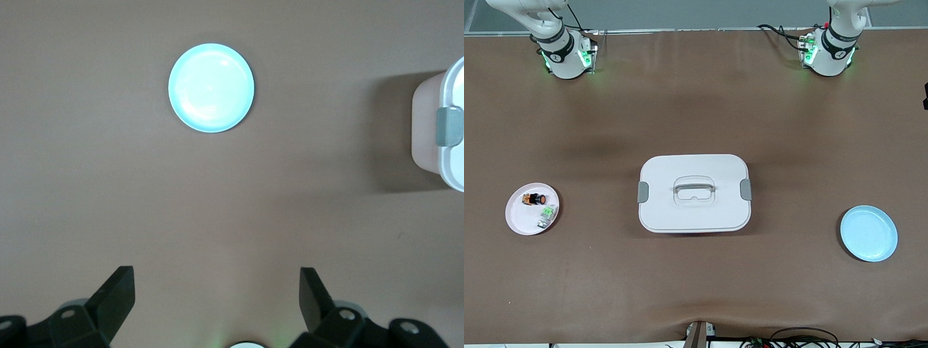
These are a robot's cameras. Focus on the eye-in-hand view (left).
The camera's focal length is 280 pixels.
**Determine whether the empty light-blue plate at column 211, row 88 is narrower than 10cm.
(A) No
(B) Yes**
(A) No

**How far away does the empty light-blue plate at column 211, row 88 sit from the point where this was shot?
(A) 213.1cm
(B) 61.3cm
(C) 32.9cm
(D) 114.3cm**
(B) 61.3cm

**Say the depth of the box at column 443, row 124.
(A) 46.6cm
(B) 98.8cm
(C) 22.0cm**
(A) 46.6cm

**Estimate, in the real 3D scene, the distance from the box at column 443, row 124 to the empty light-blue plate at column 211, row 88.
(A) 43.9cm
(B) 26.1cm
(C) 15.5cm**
(A) 43.9cm

